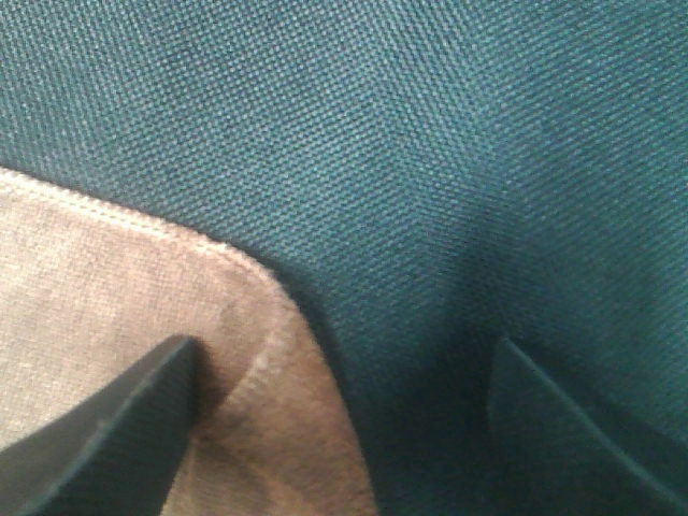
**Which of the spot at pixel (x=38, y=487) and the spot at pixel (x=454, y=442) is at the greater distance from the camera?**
the spot at pixel (x=454, y=442)

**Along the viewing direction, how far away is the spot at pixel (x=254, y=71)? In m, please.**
0.119 m

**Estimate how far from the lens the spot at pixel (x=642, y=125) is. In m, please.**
0.121 m

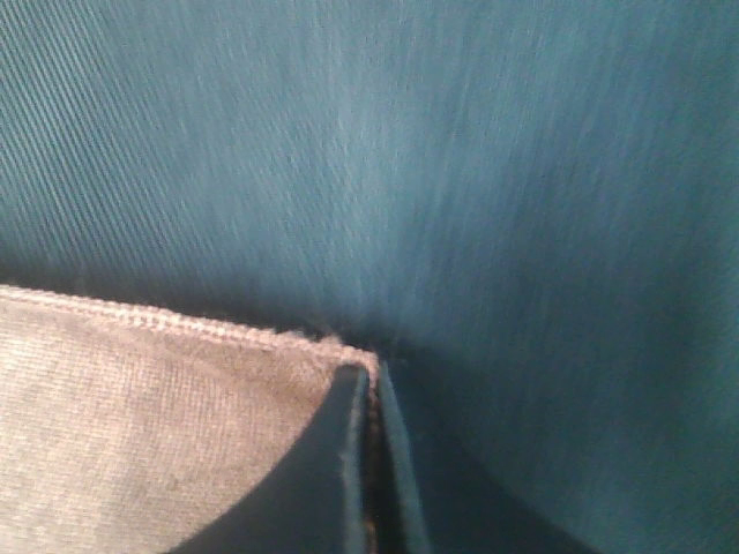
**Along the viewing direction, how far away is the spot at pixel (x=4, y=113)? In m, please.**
0.123 m

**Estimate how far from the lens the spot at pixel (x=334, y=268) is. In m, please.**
0.127 m

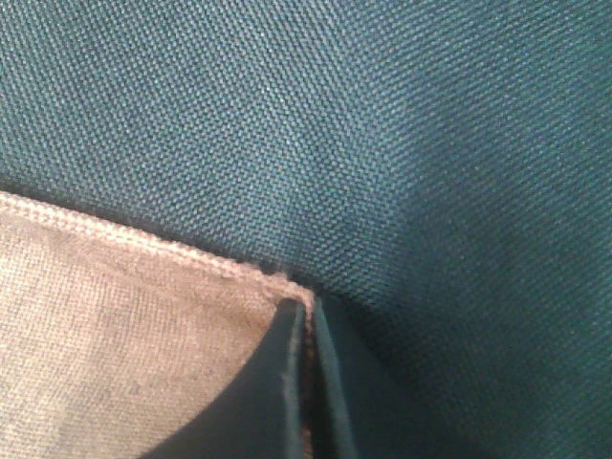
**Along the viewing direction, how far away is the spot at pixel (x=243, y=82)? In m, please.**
0.116 m

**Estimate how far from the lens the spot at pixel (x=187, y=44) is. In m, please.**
0.116 m

